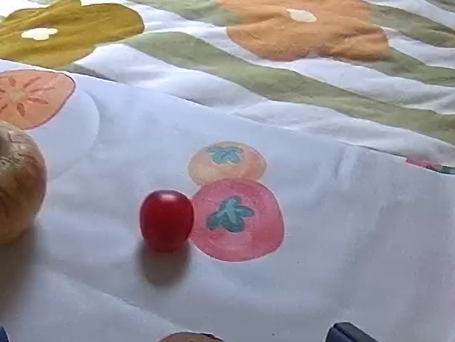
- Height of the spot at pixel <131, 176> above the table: 0 mm
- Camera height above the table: 241 mm
